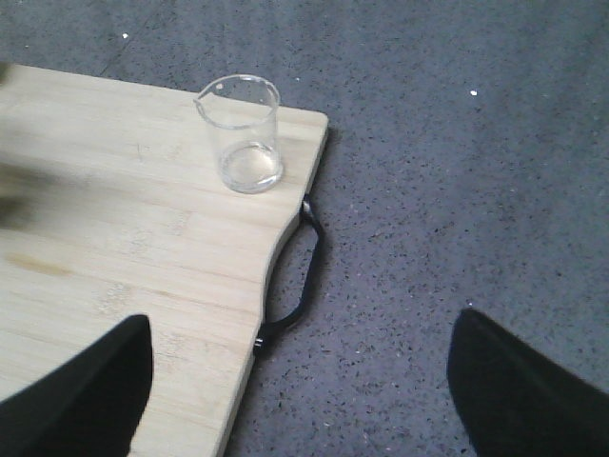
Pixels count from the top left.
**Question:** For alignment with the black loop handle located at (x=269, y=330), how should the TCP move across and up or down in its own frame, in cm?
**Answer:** Left 2.0cm, down 7.5cm

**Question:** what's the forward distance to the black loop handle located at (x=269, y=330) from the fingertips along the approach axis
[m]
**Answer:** 0.117m

